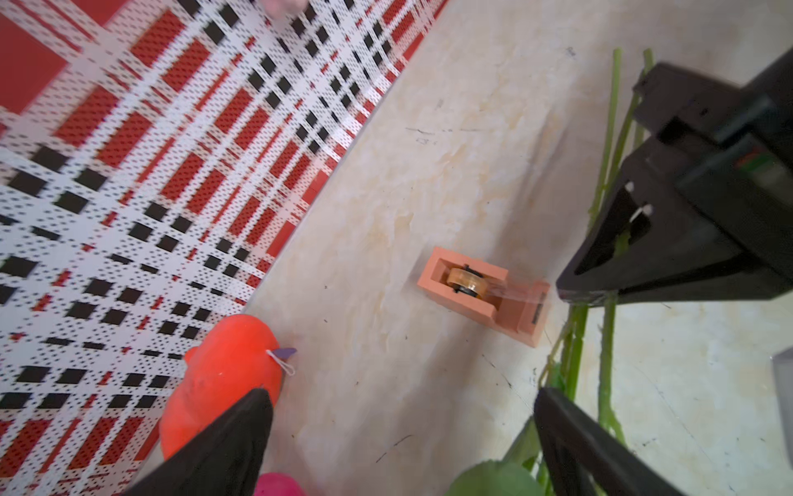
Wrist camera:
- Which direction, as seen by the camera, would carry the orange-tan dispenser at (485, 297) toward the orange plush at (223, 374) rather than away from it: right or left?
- Left.
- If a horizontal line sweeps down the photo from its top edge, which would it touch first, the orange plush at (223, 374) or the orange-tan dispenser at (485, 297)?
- The orange-tan dispenser.
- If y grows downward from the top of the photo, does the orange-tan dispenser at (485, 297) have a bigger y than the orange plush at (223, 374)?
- No.
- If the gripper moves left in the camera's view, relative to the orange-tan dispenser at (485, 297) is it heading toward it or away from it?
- Away from it.
